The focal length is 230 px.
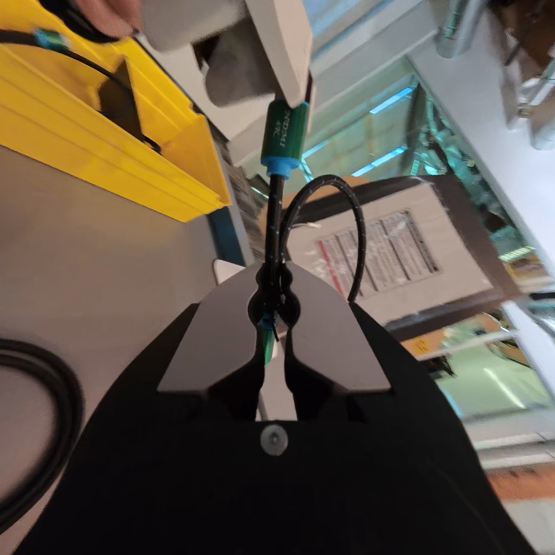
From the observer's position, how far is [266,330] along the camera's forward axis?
0.130m

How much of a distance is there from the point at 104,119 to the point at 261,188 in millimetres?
4174

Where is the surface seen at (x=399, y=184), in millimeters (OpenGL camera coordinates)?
(225, 171, -431)

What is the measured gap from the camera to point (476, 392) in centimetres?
353.7

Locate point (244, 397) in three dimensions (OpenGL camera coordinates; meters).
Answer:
(-0.010, -0.038, -0.073)

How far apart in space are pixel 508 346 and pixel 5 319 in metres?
6.192

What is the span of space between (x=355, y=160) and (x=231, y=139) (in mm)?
2836

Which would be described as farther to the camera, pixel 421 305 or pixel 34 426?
pixel 421 305

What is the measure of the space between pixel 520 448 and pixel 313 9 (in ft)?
19.537

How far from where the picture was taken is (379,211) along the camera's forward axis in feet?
1.388

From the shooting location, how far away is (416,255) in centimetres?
39.7

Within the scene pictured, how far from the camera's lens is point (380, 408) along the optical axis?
6.0 cm

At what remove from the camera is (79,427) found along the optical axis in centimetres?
19.4

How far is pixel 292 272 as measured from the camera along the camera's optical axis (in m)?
0.117

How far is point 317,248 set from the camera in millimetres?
418

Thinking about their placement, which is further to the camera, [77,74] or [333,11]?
[333,11]

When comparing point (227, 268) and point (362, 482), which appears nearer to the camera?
point (362, 482)

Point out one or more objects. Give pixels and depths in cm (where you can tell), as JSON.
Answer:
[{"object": "grey table", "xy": [90, 270], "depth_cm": 25.7}, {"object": "black braided HDMI cable", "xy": [359, 240]}, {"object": "teal plug", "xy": [48, 39], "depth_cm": 27.7}]
